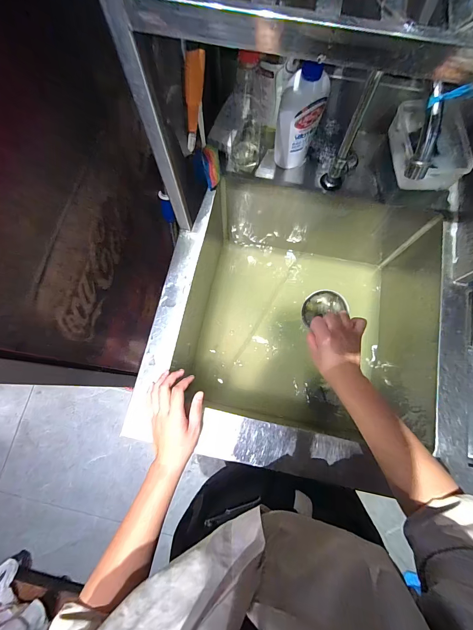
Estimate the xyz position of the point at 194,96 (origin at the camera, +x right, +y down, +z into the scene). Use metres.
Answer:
(-0.056, -0.287, 0.387)

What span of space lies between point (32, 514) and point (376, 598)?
58.96 inches

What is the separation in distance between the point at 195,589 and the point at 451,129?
74.1cm

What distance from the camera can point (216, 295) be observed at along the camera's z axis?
796 mm

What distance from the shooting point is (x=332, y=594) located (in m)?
0.215

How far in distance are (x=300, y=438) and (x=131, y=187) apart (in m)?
0.560

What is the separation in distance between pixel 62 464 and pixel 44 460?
8.1cm

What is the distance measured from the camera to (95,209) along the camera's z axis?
1.584 feet

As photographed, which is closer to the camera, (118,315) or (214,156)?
(214,156)

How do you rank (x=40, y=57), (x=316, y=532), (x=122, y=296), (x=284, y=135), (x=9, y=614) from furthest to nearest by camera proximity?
1. (x=9, y=614)
2. (x=122, y=296)
3. (x=284, y=135)
4. (x=40, y=57)
5. (x=316, y=532)

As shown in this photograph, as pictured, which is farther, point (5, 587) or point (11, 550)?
point (11, 550)

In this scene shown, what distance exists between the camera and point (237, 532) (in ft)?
0.894

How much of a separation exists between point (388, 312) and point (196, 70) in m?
0.633

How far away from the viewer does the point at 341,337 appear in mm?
433

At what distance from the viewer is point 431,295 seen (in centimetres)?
56.4

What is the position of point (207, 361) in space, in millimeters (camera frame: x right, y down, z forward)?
(-75, 120, 759)

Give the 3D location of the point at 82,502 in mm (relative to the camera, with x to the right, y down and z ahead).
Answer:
(-631, 773, 1210)

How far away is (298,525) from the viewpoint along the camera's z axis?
297mm

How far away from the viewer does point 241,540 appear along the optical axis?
26.2 centimetres

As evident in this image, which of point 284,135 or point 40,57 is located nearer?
point 40,57

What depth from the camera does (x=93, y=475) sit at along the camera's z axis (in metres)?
1.228

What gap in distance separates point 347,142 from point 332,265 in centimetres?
35.6

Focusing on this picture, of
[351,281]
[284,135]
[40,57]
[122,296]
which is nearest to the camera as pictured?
[40,57]
